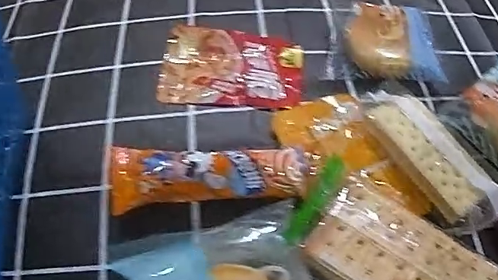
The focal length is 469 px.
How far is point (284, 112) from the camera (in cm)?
26.6
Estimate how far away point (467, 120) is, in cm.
26.0
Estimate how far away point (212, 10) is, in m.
0.315
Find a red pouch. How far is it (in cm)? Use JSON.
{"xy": [232, 68], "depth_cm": 28.1}
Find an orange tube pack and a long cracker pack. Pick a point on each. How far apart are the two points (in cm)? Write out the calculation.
Orange tube pack: at (193, 175), depth ≈ 22.1 cm
Long cracker pack: at (407, 274), depth ≈ 22.1 cm
Offset in the image plane ≈ 11.4 cm
Depth offset = 22.1 − 22.1 = 0.0 cm
Straight-line distance = √(offset in the image plane² + depth offset²) = √(11.4² + 0.0²) = 11.4 cm
